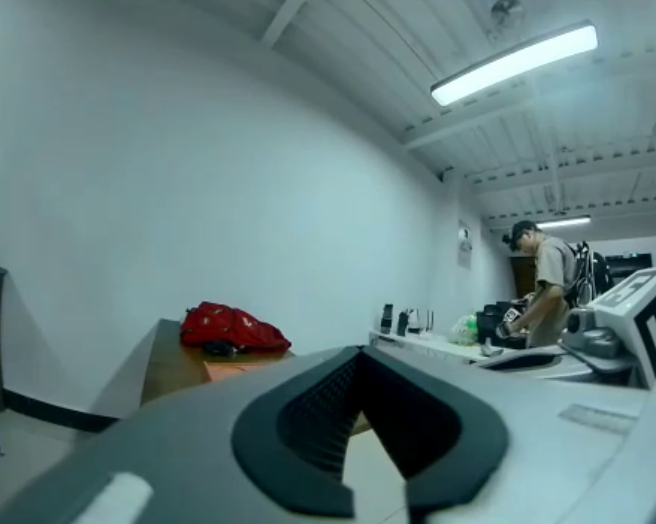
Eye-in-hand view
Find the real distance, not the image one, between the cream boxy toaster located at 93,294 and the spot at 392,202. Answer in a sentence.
This photo doesn't show any cream boxy toaster.
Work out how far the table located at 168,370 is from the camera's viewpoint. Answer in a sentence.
The camera is separated from the table located at 168,370 by 57 centimeters.
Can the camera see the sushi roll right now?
No
